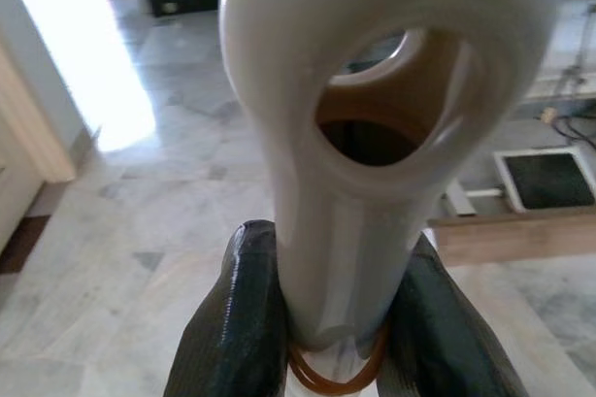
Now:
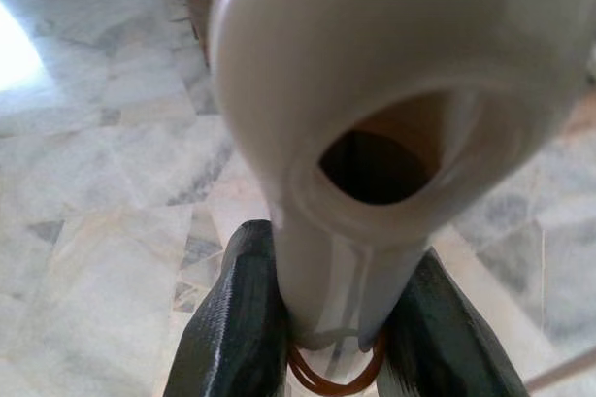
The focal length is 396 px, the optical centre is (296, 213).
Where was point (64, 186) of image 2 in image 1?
[169, 225]
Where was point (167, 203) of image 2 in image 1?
hidden
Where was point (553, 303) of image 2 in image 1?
out of view
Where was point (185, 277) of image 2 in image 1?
hidden
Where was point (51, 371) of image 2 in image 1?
[130, 386]
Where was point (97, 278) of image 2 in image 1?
[184, 308]
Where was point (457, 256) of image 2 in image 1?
[545, 349]
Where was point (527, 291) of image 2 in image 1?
out of view
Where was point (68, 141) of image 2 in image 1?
[179, 188]
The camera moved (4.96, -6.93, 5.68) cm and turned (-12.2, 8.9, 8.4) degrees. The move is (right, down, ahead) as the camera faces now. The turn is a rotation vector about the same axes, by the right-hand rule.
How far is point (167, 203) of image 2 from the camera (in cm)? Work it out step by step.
Same point in image 1: hidden, so can't triangulate
Depth by eye ≈ 101.6 cm
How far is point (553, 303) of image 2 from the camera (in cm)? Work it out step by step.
Same point in image 1: out of view, so can't triangulate
Depth by eye ≈ 84.1 cm
